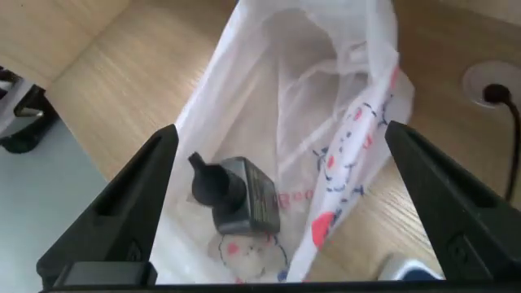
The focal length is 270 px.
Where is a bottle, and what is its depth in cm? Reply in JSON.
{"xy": [232, 187], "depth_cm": 19.1}
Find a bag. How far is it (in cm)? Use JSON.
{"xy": [294, 104], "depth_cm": 32.9}
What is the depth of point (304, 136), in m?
0.32
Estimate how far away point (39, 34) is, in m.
0.45
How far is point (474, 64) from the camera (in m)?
0.30
